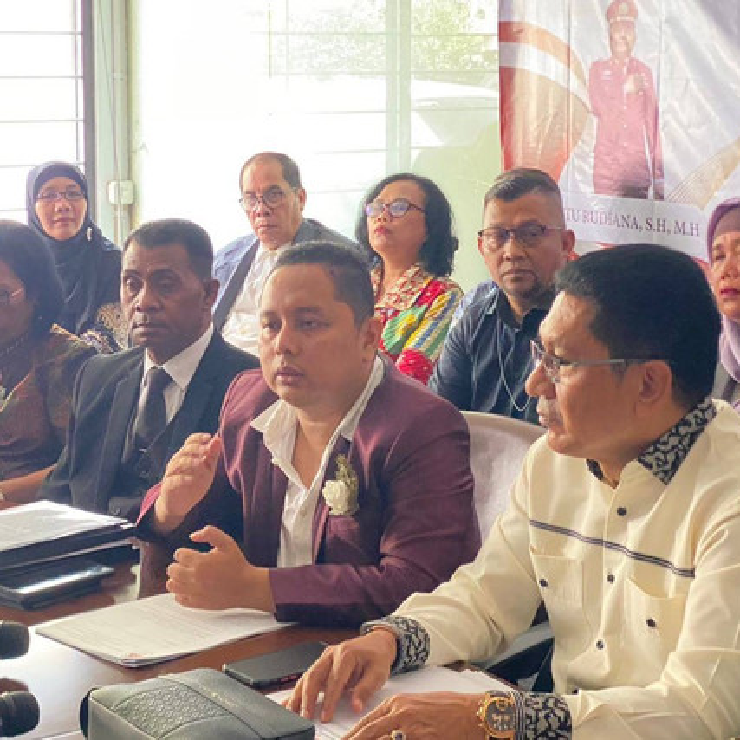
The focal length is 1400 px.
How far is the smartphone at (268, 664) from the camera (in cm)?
172.6
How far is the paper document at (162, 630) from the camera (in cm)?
189.0
